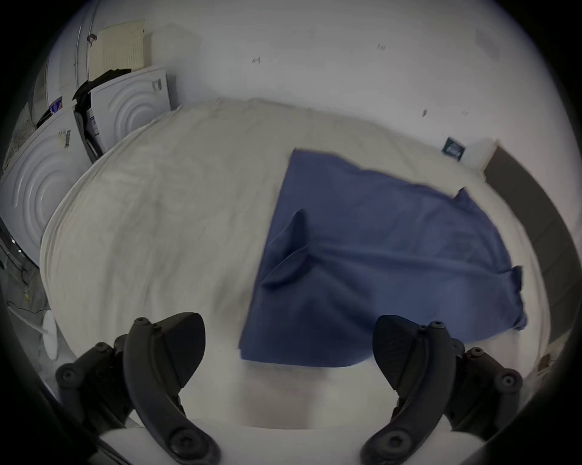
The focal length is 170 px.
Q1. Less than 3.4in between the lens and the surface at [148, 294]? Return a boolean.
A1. false

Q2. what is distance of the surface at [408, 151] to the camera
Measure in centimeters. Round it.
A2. 49

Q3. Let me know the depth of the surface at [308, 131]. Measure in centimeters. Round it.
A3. 43

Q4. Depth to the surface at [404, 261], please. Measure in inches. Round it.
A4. 8

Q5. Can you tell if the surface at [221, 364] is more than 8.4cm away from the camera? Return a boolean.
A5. true

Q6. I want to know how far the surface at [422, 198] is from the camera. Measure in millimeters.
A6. 294

